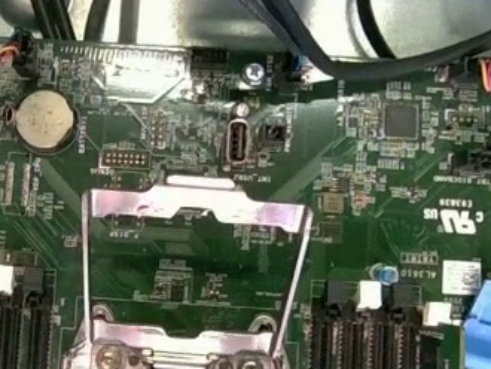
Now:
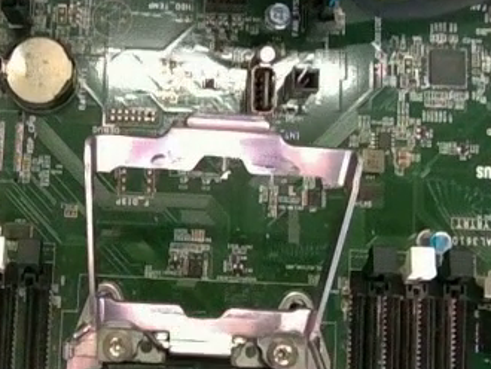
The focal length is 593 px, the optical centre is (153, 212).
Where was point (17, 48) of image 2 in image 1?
[25, 99]
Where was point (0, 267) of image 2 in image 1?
[9, 291]
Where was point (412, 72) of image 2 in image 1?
[370, 124]
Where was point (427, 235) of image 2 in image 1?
[379, 268]
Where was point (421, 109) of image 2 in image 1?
[377, 157]
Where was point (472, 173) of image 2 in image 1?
[420, 214]
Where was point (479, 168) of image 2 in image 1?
[426, 210]
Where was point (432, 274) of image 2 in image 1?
[378, 304]
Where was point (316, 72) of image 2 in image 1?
[284, 126]
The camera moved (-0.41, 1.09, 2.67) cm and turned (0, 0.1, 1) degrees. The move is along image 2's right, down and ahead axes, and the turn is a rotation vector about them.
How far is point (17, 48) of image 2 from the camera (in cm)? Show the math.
In image 1: (25, 99)
Lens distortion: small
Corrected for the turn = (25, 99) rotated by (0, -0.1, -1) degrees = (22, 101)
Disparity in y = 101 - 48 = 53 px
Pixels from centre = 101 - 212 = -111 px
Depth = (focal length * move down - pixels from centre * move ahead) / disparity = (593 * 1.09 - (-111) * 2.67) / 53 = (646.37 - (-296.37)) / 53 = 942.74 / 53 = 17.8 cm
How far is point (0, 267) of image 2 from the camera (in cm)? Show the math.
In image 1: (9, 291)
Lens distortion: small
Corrected for the turn = (9, 291) rotated by (0, -0.1, -1) degrees = (9, 294)
Disparity in y = 294 - 267 = 27 px
Pixels from centre = 294 - 212 = 82 px
Depth = (focal length * move down - pixels from centre * move ahead) / disparity = (593 * 1.09 - 82 * 2.67) / 27 = (646.37 - 218.94) / 27 = 427.43 / 27 = 15.8 cm
